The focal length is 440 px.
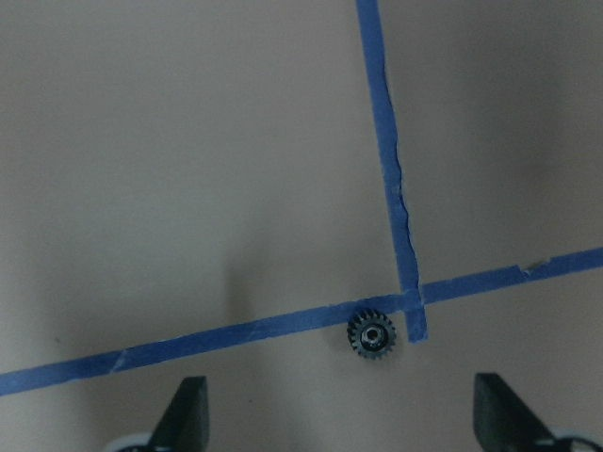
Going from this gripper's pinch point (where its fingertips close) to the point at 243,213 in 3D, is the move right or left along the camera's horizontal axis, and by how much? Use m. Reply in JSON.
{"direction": "left", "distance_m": 0.040}

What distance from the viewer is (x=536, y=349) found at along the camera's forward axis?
0.715ft

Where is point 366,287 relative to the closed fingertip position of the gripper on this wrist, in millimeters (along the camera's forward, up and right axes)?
(48, 29, 18)

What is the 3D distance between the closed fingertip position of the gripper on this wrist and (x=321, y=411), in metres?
0.06

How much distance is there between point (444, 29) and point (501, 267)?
11.6cm

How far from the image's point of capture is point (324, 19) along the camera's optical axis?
0.20 metres

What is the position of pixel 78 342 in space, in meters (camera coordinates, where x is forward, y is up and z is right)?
(0.199, -0.052, -0.103)

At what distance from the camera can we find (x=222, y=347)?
0.672ft

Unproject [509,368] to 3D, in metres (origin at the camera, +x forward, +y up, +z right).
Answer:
(0.218, -0.070, 0.102)

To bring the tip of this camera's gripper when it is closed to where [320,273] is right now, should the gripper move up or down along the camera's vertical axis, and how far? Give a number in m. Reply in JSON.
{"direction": "up", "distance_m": 0.036}

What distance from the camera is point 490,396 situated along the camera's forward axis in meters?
0.13

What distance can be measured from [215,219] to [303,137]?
0.181 feet

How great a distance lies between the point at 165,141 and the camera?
195 mm

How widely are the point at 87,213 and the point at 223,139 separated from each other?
6.9 centimetres

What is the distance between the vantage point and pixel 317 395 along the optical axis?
211mm

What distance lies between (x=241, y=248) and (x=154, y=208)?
4.3 cm

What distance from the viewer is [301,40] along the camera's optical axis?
19.6cm

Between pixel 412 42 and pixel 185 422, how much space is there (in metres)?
0.18

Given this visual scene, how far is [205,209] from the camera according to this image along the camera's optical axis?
0.20 metres

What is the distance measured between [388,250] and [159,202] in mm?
108

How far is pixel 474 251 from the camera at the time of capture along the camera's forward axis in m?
0.21

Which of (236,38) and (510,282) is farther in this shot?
(510,282)

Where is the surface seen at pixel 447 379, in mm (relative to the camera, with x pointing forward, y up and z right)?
(216, -75, 71)
